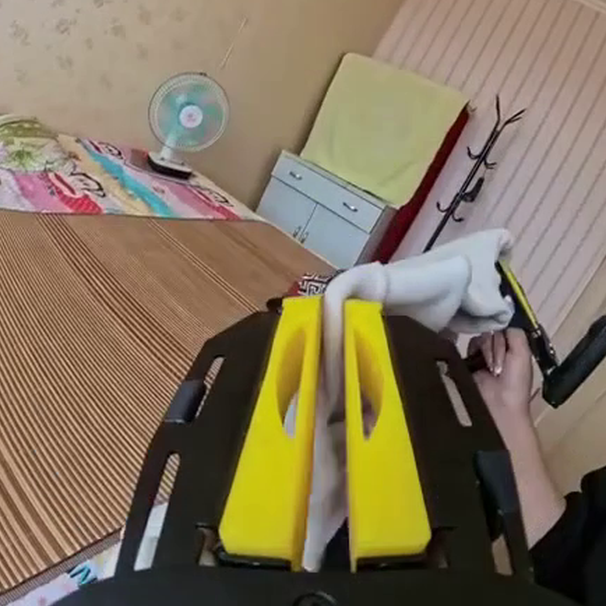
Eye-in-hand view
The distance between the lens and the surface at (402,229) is 2.7 m.
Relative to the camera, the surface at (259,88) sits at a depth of 2.1 m.
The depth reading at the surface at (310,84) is 2.4 m.
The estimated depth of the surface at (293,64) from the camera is 2.2 m.
